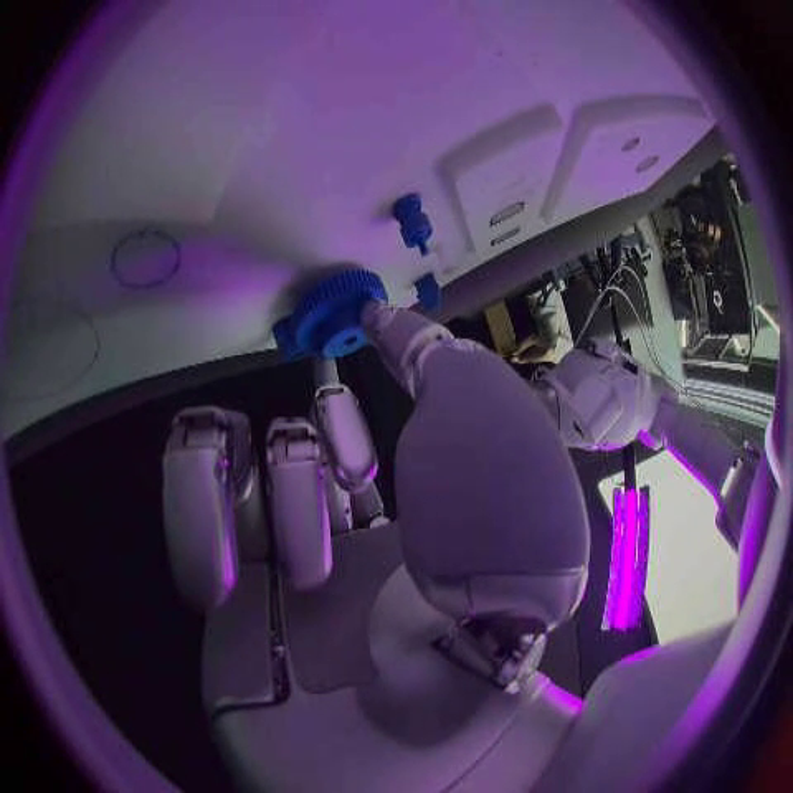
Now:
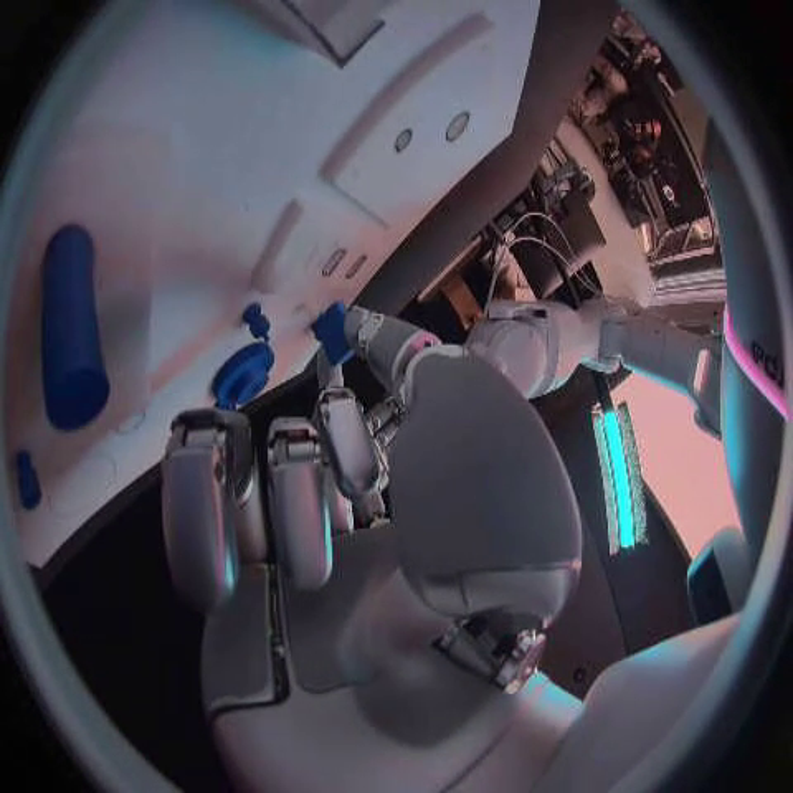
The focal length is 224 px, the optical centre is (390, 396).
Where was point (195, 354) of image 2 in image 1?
[316, 205]
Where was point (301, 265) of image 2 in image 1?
[495, 188]
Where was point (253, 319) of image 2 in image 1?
[415, 213]
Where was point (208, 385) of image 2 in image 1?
[290, 283]
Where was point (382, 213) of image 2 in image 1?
[560, 196]
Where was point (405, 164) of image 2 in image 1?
[607, 164]
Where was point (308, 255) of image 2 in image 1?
[509, 182]
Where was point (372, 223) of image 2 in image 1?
[547, 200]
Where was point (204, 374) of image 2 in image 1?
[298, 257]
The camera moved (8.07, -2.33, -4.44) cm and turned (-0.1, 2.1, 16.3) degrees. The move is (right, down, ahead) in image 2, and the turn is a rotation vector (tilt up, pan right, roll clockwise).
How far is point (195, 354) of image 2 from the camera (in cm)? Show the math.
Match in image 1: (316, 205)
Lens distortion: too large to triangulate
Estimated depth ≈ 11.0 cm
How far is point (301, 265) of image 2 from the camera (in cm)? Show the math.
Match in image 1: (495, 188)
Lens distortion: too large to triangulate
Estimated depth ≈ 12.9 cm
